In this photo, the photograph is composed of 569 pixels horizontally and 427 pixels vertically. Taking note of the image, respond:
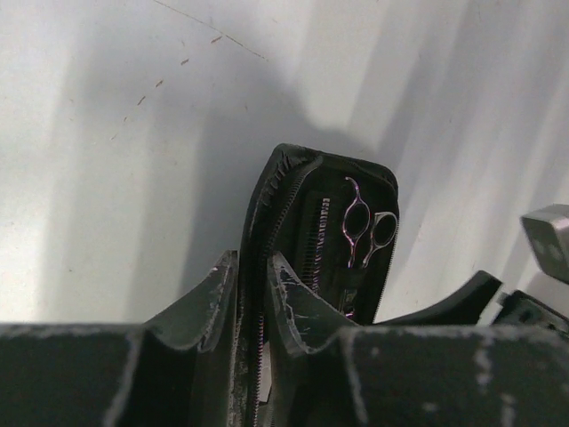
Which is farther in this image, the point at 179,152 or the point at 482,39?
the point at 482,39

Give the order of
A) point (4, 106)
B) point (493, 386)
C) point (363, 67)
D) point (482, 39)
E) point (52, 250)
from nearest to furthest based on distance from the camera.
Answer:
point (493, 386) → point (4, 106) → point (52, 250) → point (363, 67) → point (482, 39)

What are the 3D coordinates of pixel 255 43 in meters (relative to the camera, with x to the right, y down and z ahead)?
(-0.015, -0.084, 0.188)

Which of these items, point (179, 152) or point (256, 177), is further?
point (256, 177)

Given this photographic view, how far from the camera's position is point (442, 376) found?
32mm

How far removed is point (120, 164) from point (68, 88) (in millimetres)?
36

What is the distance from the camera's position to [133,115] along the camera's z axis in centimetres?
15.9

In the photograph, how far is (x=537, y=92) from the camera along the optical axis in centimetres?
41.8

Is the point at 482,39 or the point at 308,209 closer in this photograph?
the point at 308,209

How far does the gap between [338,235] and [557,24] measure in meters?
0.357

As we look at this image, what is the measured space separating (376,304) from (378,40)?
185 millimetres

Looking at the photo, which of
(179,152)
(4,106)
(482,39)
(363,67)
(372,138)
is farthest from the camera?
(482,39)

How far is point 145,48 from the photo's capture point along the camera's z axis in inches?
6.11

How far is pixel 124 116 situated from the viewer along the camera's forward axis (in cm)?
15.7

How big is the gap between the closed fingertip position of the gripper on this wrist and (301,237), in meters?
0.082

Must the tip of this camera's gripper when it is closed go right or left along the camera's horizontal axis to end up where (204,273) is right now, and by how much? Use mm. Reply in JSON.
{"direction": "left", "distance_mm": 31}

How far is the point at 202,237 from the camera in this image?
19.7 cm

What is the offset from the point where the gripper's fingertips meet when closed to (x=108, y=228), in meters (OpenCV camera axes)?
(-0.066, -0.013, 0.016)

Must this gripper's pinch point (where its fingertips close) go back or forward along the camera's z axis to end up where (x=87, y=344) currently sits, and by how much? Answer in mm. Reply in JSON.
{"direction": "back", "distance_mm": 117}

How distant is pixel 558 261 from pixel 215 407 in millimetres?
239

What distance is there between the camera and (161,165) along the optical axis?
17.3 centimetres

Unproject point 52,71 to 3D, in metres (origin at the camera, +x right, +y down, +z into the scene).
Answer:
(-0.087, -0.053, 0.136)

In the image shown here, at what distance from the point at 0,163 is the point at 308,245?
160 mm

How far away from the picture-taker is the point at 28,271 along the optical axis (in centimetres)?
14.8

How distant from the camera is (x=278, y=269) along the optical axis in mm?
120

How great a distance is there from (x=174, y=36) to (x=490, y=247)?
0.415 meters

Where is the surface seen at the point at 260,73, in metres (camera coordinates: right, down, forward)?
(-0.013, -0.071, 0.194)
